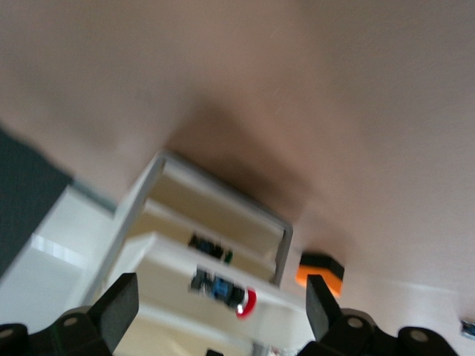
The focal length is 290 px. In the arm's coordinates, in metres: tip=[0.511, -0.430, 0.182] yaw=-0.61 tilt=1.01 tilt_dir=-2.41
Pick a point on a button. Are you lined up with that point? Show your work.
Button: pixel (226, 291)
Spot straight below the gripper: (298, 75)
Gap right in the image: about -0.016 m
Gap up in the image: about -0.182 m
Image right, in the arm's axes = (cos(yaw), sin(yaw)) = (cos(-0.61), sin(-0.61)) = (0.820, -0.573)
Image up, in the arm's axes = (-sin(yaw), cos(yaw)) = (0.573, 0.820)
Move = gap right * image right + gap up * image up = -0.016 * (0.820, -0.573) + (-0.182) * (0.573, 0.820) = (-0.117, -0.140) m
Target = tip + move = (0.511, -0.430) + (-0.117, -0.140) = (0.394, -0.570) m
Length of the move = sqrt((-0.117)^2 + (-0.140)^2) = 0.182 m
Lined up (within 0.02 m)? 0.182 >= 0.02, so no
